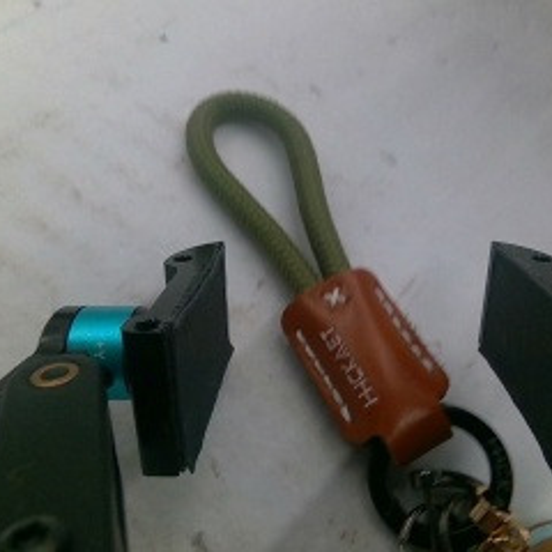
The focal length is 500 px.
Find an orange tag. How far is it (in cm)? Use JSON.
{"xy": [378, 376], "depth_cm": 10.0}
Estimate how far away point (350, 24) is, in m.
0.181
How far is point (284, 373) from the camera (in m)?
0.112
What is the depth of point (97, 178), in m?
0.127
